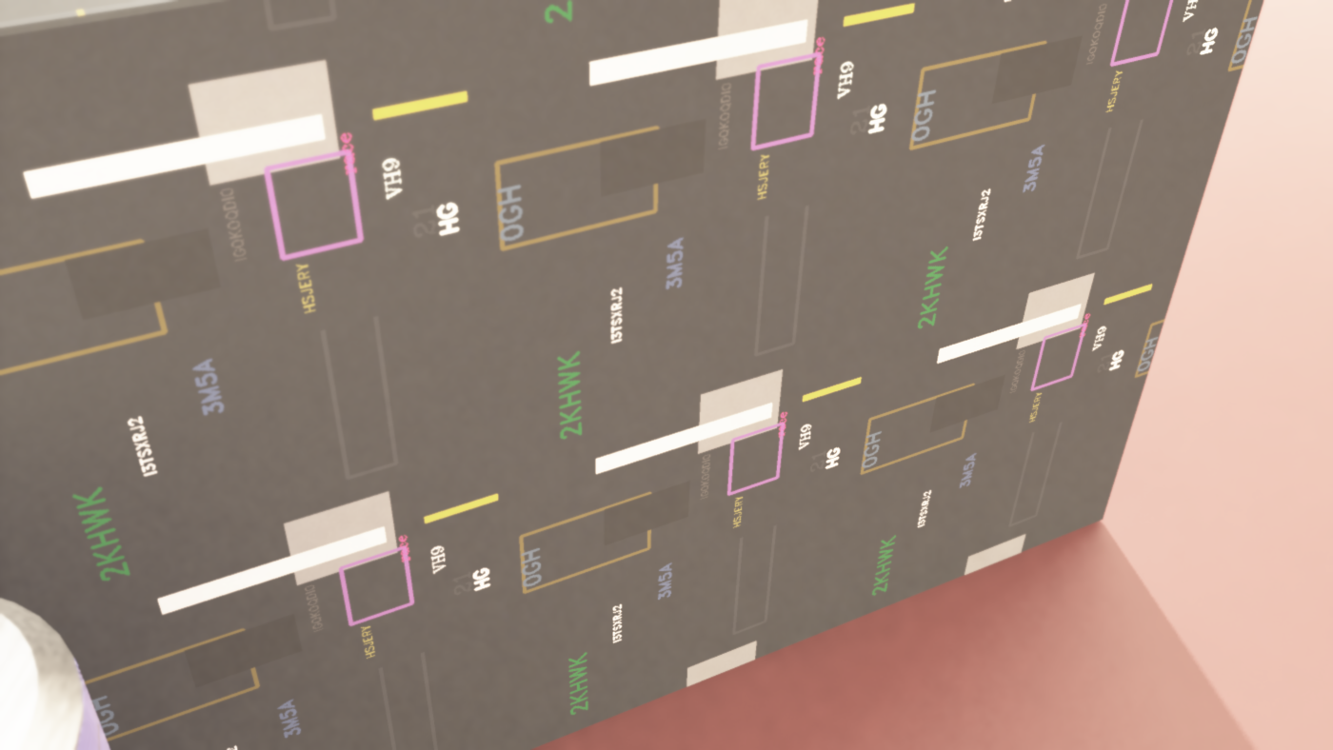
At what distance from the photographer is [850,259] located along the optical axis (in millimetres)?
266

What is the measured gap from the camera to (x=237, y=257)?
0.663 ft

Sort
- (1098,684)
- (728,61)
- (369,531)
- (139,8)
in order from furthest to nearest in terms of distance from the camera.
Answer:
(1098,684) > (369,531) > (728,61) > (139,8)

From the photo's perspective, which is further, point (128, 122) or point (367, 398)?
point (367, 398)

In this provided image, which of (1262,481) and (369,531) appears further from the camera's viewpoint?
(1262,481)

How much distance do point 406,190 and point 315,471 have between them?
0.06 m

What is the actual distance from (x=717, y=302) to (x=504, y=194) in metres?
0.05

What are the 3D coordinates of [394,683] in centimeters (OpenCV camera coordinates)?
(-5.6, 6.4, 27.3)

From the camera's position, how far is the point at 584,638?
11.59 inches

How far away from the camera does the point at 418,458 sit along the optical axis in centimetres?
24.2

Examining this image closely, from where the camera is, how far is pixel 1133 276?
0.32 meters

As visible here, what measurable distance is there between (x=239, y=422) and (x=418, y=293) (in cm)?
3.6

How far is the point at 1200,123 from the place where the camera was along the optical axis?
0.29 metres

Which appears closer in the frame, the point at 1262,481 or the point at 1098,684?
the point at 1098,684

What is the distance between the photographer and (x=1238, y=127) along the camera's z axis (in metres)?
0.57

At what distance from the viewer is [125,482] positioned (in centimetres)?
21.5

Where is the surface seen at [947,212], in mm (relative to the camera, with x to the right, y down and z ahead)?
(58, -33, 271)

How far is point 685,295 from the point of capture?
0.820 feet

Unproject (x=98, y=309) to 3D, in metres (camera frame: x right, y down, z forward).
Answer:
(-0.085, -0.010, 0.196)

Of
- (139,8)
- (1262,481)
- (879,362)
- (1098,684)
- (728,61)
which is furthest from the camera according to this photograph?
(1262,481)

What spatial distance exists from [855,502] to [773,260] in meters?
0.08

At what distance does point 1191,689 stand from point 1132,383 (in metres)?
0.08

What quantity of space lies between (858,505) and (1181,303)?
20.8cm
